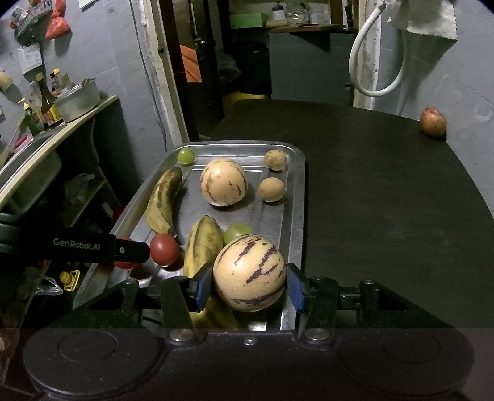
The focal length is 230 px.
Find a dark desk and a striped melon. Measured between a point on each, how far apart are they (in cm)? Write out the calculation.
Dark desk: pixel (386, 200), depth ≈ 25.0 cm
Striped melon: pixel (249, 273), depth ≈ 12.4 cm
Difference across the image ≈ 17.5 cm
Depth difference = 25.0 - 12.4 = 12.6 cm
Straight-line distance = √(difference across the image² + depth difference²) = √(17.5² + 12.6²) = 21.6 cm
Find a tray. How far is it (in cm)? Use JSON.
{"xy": [296, 185], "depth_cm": 25.9}
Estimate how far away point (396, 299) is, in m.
0.072
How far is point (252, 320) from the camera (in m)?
0.172
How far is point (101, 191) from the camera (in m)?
1.047
